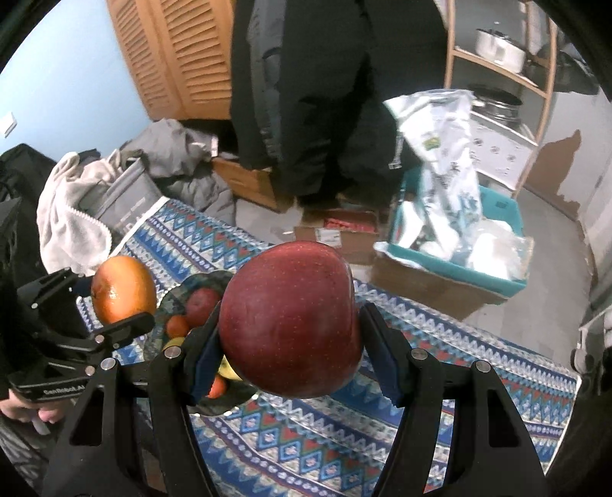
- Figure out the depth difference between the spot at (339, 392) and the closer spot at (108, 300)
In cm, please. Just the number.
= 14.8
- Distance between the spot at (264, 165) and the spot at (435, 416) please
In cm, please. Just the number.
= 66.5
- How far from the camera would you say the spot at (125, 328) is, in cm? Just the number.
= 12.7
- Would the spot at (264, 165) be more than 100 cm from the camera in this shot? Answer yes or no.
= No
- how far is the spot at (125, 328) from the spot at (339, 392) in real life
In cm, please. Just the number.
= 27.3
